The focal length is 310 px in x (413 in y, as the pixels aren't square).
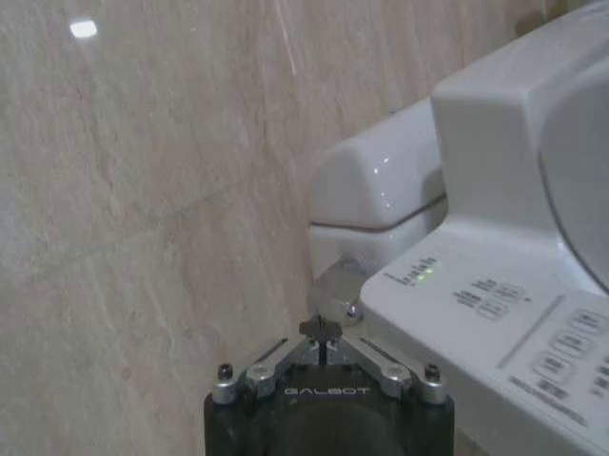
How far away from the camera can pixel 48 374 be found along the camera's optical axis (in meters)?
0.284

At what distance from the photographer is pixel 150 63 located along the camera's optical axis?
0.327 metres

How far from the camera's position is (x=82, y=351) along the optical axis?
0.967 feet

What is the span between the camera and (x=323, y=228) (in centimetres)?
33.9

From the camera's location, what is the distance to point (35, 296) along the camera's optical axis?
0.926ft

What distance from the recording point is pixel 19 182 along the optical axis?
0.920ft

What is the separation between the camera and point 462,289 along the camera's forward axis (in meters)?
0.164

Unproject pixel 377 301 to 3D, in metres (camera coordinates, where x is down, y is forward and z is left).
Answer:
(0.030, 0.180, -0.040)

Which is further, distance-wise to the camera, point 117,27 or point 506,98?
point 117,27

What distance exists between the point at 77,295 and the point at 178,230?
0.104 meters

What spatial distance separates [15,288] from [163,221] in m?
0.132

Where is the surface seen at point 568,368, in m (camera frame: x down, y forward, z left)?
(0.038, 0.114, -0.098)

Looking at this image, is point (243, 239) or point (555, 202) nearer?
point (555, 202)

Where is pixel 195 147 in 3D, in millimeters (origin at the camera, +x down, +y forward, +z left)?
(-74, 344, 129)

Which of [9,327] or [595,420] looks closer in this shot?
[595,420]

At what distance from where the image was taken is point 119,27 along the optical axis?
31.5 cm

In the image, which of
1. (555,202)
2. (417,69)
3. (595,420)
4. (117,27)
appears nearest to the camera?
(595,420)

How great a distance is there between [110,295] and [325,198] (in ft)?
0.762

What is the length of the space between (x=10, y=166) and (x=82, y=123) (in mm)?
65

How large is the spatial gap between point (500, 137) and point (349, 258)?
0.489 feet

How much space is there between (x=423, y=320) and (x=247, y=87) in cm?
30.3

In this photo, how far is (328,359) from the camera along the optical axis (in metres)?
0.153

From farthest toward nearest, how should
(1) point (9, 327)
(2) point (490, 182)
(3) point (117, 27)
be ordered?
(3) point (117, 27)
(1) point (9, 327)
(2) point (490, 182)
